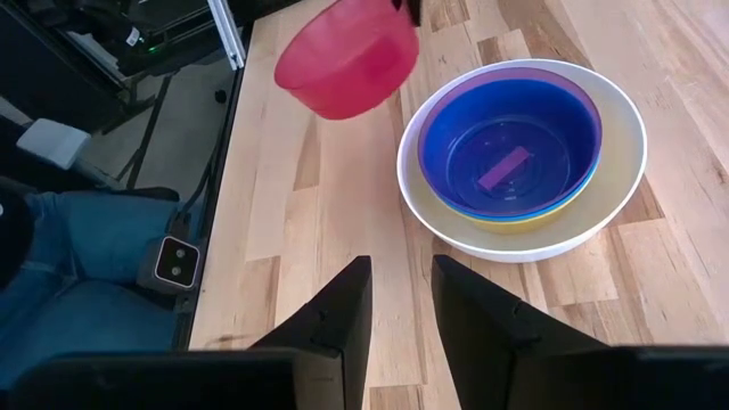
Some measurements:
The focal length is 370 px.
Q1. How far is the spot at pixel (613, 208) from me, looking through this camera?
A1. around 20.8 cm

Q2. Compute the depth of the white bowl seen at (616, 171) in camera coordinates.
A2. around 22.1 cm

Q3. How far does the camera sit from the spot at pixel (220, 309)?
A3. around 35.6 cm

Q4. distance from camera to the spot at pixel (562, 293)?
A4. around 25.2 cm

